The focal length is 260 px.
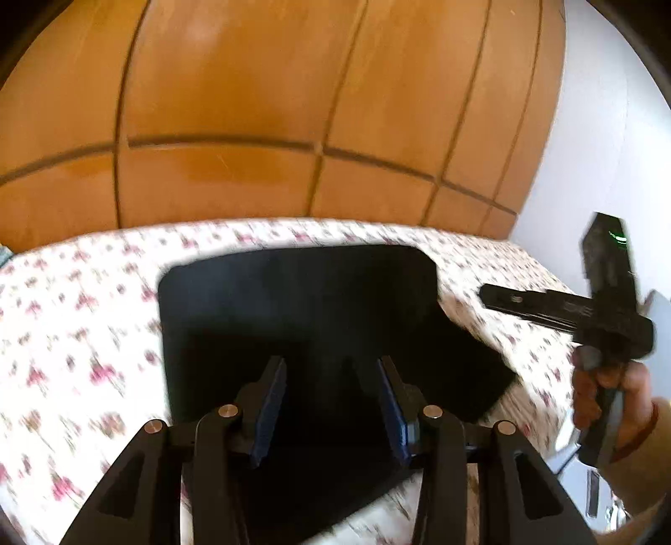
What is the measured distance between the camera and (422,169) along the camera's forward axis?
0.608 meters

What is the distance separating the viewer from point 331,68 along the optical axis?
1.180ft

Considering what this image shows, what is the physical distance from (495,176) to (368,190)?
23.00 inches

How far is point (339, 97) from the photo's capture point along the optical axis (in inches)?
16.08

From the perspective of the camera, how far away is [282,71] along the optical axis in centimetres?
33.2

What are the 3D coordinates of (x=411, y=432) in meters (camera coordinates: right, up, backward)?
(0.025, -0.044, -0.067)

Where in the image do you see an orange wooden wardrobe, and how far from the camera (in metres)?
(252, 125), 0.381 metres

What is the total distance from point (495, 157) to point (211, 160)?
2.937 feet

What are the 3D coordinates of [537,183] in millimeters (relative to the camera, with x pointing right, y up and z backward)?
(990, 499, -849)

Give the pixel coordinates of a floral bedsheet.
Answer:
(84, 336)

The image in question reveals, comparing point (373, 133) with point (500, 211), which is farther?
point (500, 211)

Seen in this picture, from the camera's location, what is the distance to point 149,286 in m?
0.260

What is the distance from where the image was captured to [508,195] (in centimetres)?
85.8

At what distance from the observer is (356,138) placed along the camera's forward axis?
1.592ft

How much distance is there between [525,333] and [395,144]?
1.638 feet

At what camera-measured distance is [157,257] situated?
308mm

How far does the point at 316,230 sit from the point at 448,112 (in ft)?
1.649

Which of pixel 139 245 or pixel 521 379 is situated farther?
pixel 139 245

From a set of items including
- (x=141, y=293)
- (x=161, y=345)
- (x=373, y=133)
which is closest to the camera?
(x=161, y=345)
